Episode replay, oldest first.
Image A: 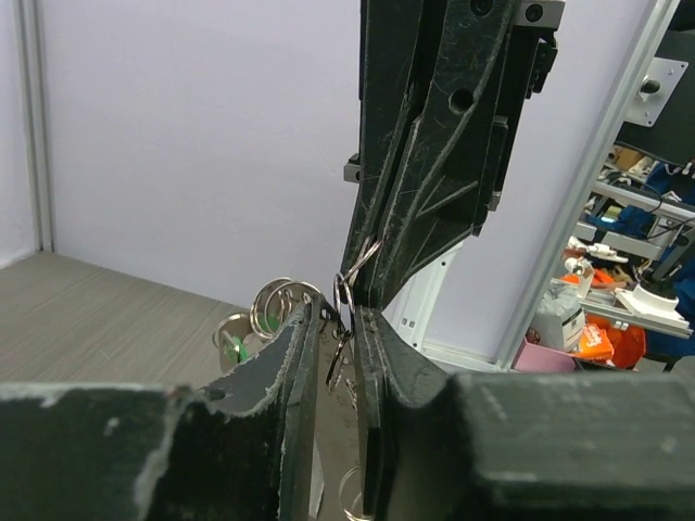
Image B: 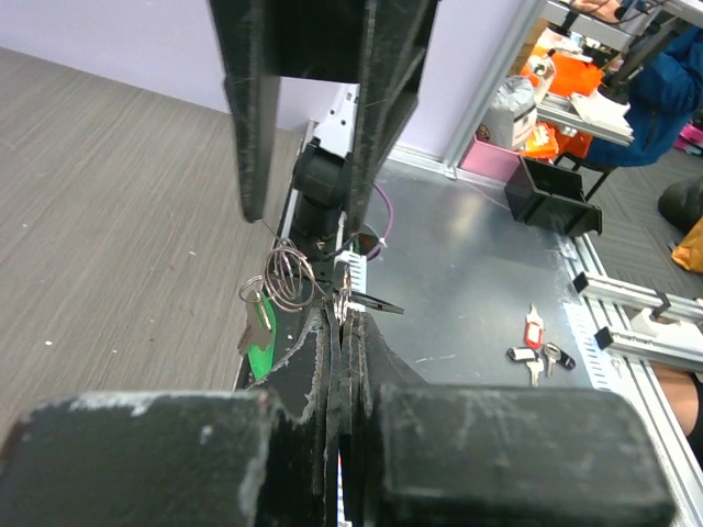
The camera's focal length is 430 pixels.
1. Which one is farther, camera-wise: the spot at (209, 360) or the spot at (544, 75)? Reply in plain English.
Comparing the spot at (544, 75) and the spot at (209, 360), the more distant object is the spot at (544, 75).
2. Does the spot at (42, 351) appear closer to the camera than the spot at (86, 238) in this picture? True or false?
True
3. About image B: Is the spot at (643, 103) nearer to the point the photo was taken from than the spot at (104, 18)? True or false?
False
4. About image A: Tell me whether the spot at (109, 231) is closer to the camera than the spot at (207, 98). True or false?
False
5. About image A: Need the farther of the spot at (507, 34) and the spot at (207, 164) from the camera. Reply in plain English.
When the spot at (507, 34) and the spot at (207, 164) are compared by camera distance, the farther is the spot at (207, 164).
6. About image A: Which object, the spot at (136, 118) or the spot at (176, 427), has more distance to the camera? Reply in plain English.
Between the spot at (176, 427) and the spot at (136, 118), the one that lies farther from the camera is the spot at (136, 118).
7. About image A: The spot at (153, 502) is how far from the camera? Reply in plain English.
In camera coordinates, the spot at (153, 502) has a depth of 29 mm.
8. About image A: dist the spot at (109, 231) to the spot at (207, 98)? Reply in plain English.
In the real scene, the spot at (109, 231) and the spot at (207, 98) are separated by 365 mm, point to point.
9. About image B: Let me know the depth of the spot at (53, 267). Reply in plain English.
The distance between the lens and the spot at (53, 267) is 481 mm.
